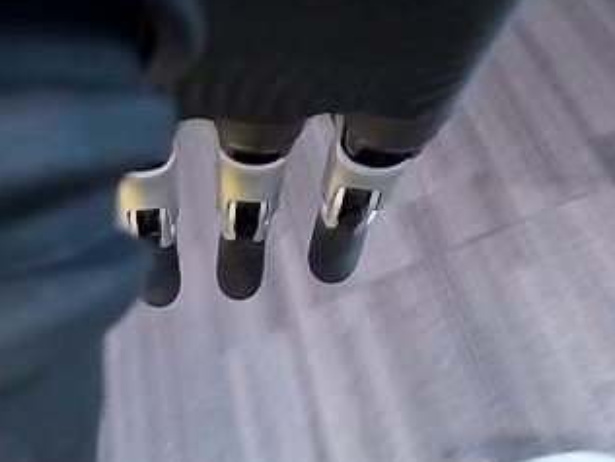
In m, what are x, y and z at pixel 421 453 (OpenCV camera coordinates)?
(0.110, 0.215, 0.573)

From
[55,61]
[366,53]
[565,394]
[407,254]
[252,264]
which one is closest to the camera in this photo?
[55,61]

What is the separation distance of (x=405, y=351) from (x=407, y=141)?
1.782 ft

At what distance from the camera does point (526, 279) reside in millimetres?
635

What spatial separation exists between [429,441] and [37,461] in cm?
56.8

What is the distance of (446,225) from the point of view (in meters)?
0.698

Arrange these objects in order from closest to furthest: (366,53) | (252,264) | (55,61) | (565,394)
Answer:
(55,61)
(366,53)
(252,264)
(565,394)

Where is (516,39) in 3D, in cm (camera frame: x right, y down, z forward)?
(23.8, -21.7, 79.4)

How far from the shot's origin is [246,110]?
8.5cm

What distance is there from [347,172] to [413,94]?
45 mm

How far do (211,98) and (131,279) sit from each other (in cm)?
2.8

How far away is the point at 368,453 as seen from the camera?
586mm

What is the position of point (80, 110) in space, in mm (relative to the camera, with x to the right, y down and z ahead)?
(-21, -11, 55)

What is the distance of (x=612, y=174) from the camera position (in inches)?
26.23

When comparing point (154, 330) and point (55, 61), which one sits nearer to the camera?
point (55, 61)

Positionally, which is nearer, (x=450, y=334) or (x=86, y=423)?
(x=86, y=423)

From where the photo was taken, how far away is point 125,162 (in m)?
0.061

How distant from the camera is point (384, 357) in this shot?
637 mm

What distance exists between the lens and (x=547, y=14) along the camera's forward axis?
800 millimetres

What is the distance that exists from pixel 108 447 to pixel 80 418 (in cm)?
71.0

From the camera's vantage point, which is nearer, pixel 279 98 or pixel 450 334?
pixel 279 98

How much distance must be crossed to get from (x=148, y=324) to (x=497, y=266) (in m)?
0.428

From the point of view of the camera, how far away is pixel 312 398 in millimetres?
636
